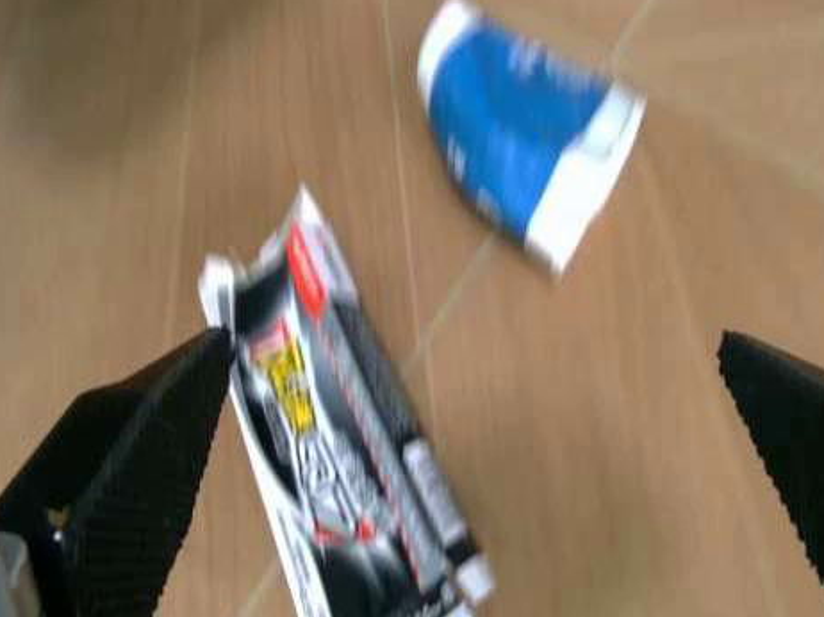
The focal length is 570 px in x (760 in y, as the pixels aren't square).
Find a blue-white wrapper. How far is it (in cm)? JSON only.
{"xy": [525, 125], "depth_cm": 31.0}
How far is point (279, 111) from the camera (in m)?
0.403
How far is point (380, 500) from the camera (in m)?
0.269
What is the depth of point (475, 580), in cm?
25.4
